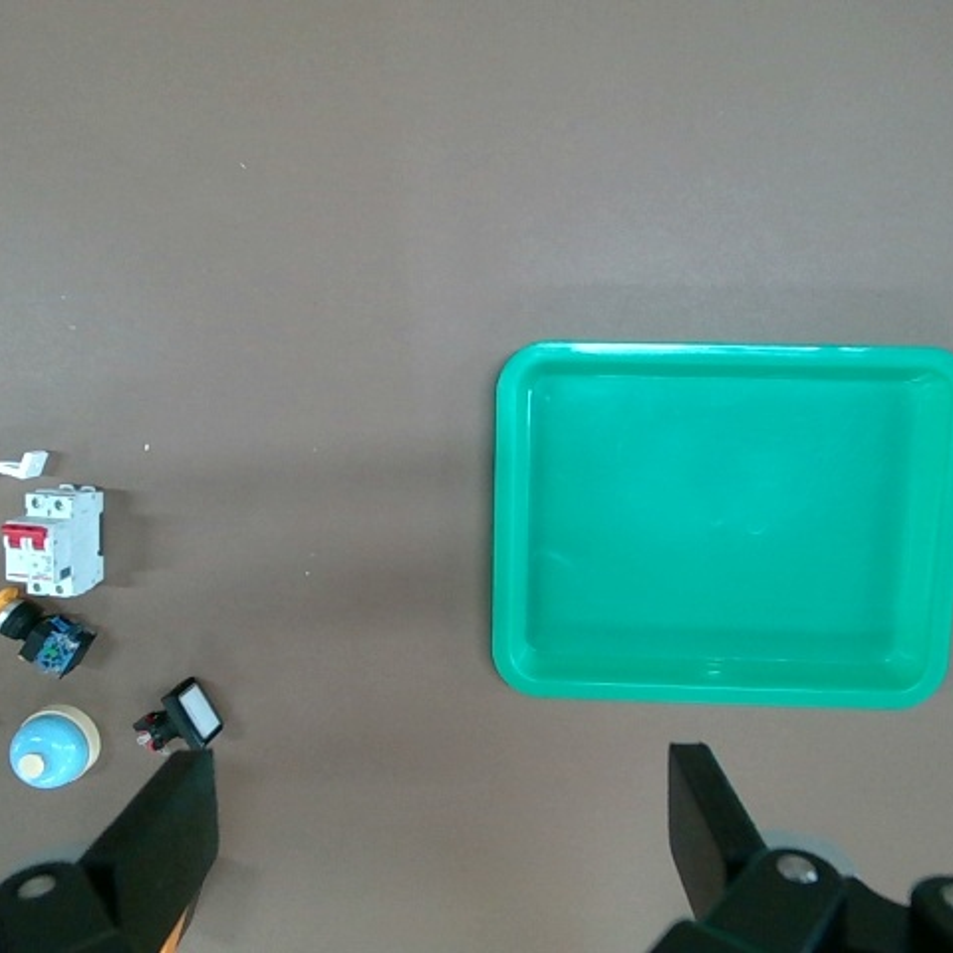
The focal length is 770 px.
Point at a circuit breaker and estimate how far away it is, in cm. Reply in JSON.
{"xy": [54, 554], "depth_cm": 54.8}
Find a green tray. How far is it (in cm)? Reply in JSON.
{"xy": [729, 521], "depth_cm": 57.6}
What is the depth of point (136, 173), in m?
0.565
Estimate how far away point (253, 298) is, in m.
0.573
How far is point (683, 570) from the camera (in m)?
0.584
